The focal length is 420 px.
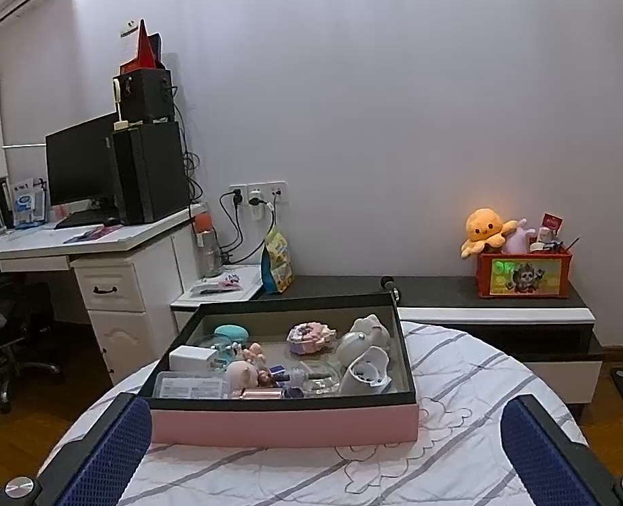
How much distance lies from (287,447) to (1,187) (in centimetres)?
260.5

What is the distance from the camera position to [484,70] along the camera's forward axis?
1.298m

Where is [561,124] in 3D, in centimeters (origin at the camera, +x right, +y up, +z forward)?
(89.3, 47.9, 127.0)

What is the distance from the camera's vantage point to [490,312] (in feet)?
3.998

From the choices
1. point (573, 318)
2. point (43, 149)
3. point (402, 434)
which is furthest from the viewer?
point (43, 149)

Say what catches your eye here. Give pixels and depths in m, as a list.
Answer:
- low black-and-white cabinet (502, 320): 1.159 m
- red bin (526, 274): 1.255 m

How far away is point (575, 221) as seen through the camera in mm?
1348

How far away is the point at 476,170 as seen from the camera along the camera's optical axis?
1409mm

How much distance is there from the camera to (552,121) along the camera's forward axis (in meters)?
1.278

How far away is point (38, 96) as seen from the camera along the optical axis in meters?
1.836

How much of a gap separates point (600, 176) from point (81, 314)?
262.8 cm

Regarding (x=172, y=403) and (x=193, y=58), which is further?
(x=193, y=58)

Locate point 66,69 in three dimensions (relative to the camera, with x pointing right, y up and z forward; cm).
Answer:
(-125.2, 95.9, 173.9)

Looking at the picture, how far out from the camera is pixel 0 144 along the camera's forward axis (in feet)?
6.527

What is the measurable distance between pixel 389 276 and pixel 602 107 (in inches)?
41.39

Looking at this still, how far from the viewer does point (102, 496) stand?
75 mm

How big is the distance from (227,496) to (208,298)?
3.863 feet

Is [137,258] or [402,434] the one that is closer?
[402,434]
